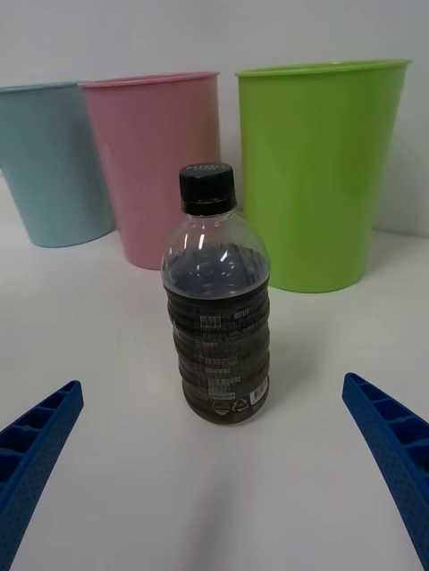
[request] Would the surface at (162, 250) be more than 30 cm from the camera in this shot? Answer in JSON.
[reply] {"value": true}
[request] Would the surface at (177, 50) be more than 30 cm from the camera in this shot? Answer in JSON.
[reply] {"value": true}
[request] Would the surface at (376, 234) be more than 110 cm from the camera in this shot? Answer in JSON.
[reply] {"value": false}
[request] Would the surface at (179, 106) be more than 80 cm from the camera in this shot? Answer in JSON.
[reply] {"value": false}
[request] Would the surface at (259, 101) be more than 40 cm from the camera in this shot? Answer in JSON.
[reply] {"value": false}
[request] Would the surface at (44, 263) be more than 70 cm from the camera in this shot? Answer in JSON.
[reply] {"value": false}
